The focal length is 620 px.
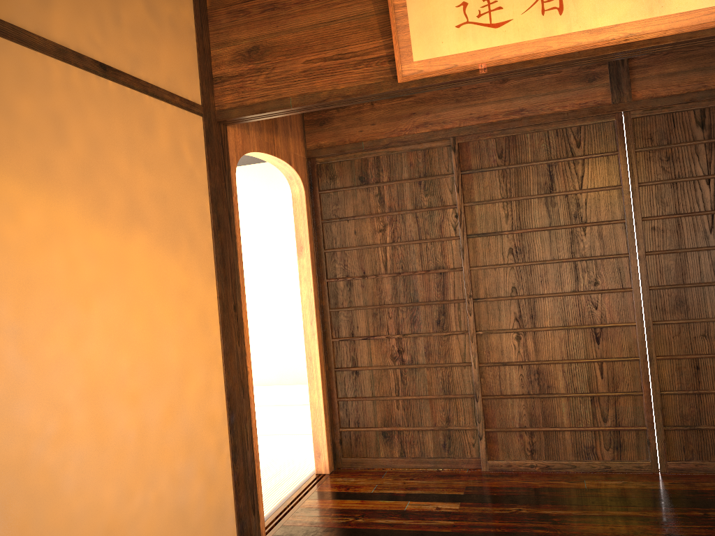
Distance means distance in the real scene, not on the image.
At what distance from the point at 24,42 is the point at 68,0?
293 millimetres

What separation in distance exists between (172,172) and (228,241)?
1.60 feet

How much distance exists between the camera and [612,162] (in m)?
3.48

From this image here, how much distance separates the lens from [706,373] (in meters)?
3.34

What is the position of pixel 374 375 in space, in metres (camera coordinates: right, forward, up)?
(0.11, 3.92, -0.80)

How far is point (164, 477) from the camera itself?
2.27 meters

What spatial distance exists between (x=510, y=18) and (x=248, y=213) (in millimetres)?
5239

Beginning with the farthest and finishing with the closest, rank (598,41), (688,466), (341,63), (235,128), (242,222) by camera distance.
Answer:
1. (242,222)
2. (688,466)
3. (235,128)
4. (341,63)
5. (598,41)

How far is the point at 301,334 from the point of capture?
7112 mm

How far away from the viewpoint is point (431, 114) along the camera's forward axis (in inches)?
148

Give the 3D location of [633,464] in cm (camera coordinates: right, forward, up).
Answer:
(153, 343, -119)

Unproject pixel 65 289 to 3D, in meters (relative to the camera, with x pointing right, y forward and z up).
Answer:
(-0.89, 1.89, -0.12)

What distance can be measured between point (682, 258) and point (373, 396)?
197cm

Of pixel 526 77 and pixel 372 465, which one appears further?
pixel 372 465

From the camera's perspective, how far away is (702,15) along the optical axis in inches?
89.6

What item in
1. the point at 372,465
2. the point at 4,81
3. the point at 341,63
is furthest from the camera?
the point at 372,465

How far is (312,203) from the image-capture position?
4.00 m

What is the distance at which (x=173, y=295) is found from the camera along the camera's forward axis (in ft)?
7.97

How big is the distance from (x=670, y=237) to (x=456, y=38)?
1767mm

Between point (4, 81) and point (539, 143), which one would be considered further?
point (539, 143)

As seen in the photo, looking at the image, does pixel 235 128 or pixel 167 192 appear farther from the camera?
pixel 235 128

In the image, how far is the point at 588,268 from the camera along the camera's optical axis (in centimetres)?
351

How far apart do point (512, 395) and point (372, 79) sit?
2.04m
